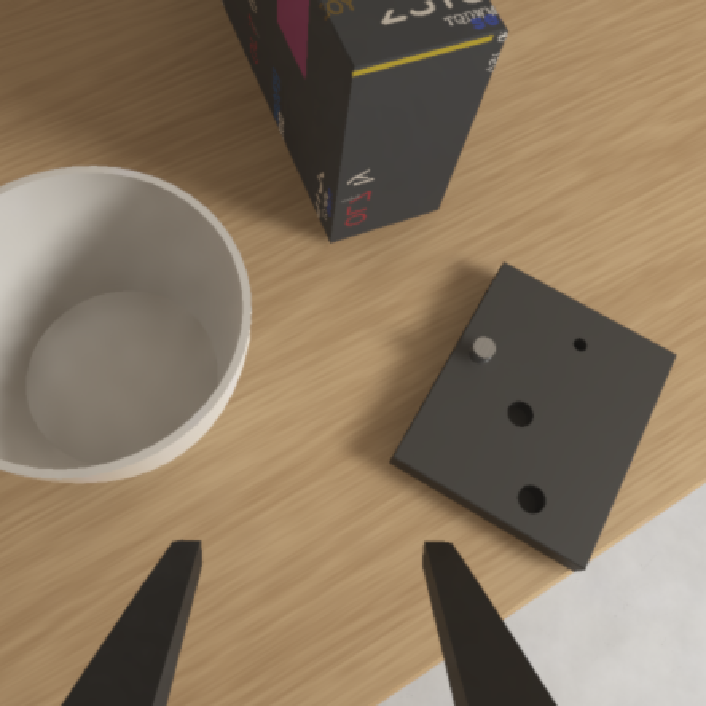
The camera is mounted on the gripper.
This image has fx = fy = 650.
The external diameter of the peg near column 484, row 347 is 0.9 cm.
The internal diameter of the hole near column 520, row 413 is 1.1 cm.
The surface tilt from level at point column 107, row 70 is 0 deg.
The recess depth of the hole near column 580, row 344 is 0.7 cm.
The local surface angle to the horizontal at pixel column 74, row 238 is 77 deg.
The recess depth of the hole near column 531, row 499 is 1.0 cm.
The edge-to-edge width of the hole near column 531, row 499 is 1.1 cm.
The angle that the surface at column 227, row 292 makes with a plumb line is 11 deg.
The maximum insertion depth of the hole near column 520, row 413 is 0.8 cm.
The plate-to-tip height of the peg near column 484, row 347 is 0.7 cm.
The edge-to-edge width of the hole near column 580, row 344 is 0.6 cm.
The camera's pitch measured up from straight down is 23 deg.
